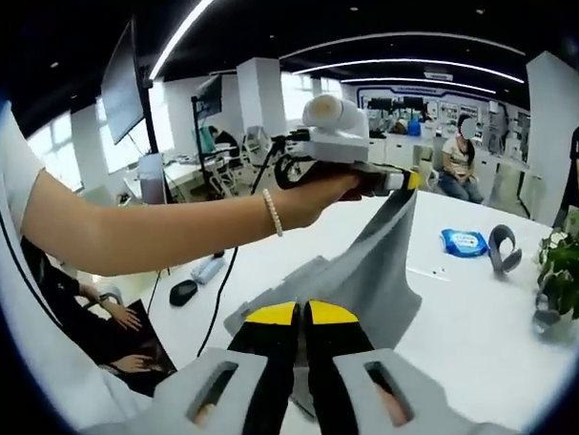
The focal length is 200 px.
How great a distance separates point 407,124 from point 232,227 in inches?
141.42

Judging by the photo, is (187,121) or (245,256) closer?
(245,256)

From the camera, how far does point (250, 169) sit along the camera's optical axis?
401.7cm

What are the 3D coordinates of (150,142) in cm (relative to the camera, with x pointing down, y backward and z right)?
(-31.4, -66.9, -59.9)

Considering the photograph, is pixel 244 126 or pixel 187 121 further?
pixel 244 126

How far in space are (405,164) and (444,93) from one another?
4418 mm

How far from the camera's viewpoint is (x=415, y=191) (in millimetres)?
256

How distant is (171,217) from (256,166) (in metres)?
4.12

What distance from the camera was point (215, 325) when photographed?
41.2cm

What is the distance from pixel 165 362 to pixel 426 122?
146.86 inches

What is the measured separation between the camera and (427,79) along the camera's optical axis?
386.2cm

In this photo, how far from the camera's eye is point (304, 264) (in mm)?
576

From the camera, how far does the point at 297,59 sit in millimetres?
4034

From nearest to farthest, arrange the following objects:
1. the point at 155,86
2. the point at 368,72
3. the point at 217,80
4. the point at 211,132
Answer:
the point at 217,80 < the point at 211,132 < the point at 155,86 < the point at 368,72

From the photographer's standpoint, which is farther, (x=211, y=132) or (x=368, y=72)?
(x=368, y=72)

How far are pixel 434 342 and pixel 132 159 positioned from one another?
4.65 m

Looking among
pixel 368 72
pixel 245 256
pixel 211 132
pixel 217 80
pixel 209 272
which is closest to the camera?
pixel 209 272

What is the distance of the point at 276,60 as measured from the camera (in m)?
3.65

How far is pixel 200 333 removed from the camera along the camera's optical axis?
15.35 inches

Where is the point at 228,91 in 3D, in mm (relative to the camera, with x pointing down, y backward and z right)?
(-3092, -4105, -1530)

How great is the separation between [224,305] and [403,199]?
18.40 inches

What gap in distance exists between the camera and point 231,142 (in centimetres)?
281.5

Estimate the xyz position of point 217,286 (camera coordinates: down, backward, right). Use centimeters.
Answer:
(19.8, -52.8, -20.5)
